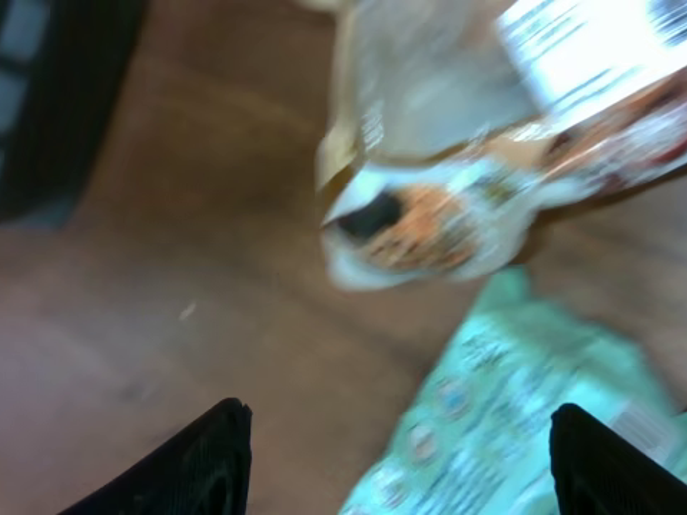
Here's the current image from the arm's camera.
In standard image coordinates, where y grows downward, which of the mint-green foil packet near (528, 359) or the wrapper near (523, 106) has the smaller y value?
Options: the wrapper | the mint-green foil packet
the wrapper
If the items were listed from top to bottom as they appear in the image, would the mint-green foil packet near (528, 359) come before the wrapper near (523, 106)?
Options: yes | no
no
